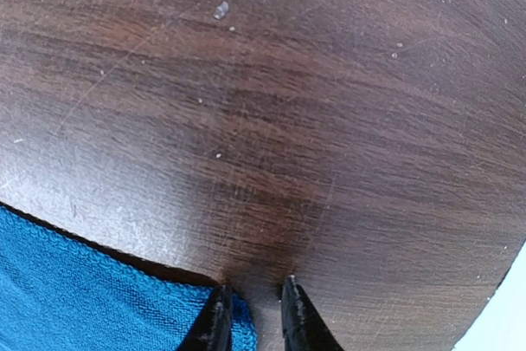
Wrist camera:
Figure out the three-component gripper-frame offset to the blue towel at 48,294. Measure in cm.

left: 9.1 cm, down: 1.1 cm and back: 0.4 cm

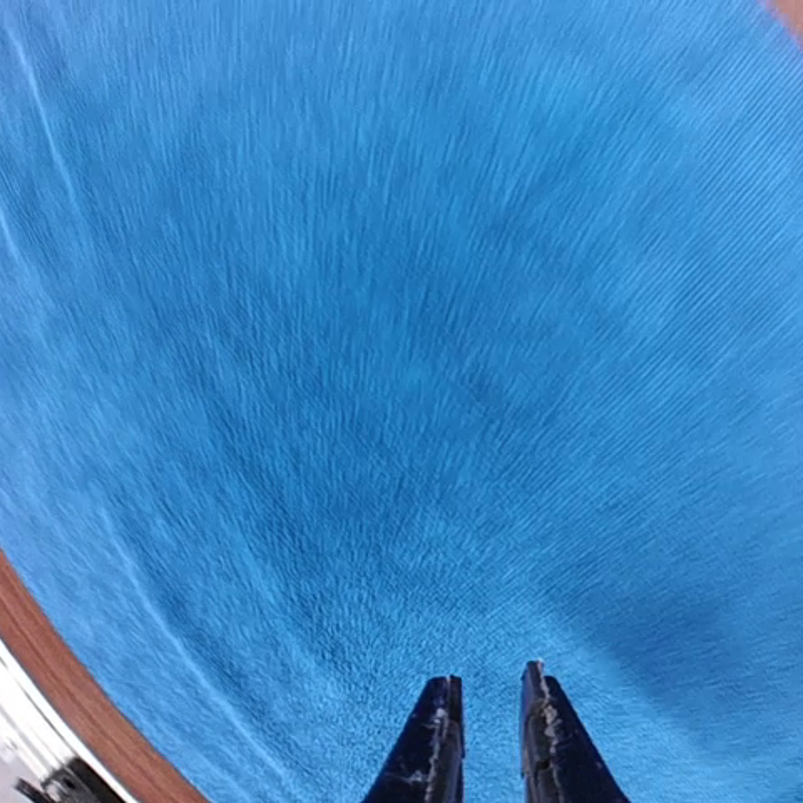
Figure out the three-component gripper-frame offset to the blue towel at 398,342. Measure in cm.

left: 1.9 cm, up: 5.2 cm and forward: 4.7 cm

